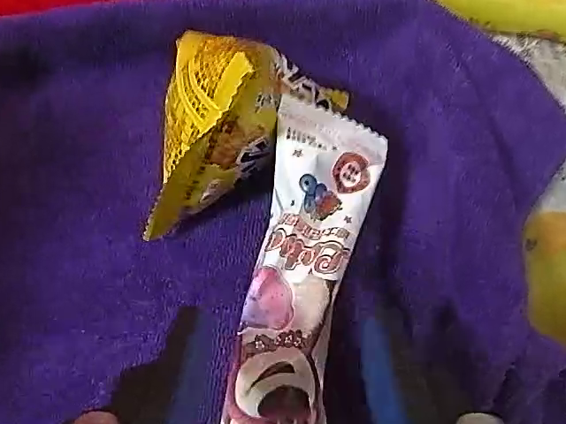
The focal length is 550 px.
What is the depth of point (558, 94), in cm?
21.1
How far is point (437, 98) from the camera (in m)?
0.179
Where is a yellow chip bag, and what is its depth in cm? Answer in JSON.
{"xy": [229, 85], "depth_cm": 14.6}
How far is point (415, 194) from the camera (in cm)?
16.9
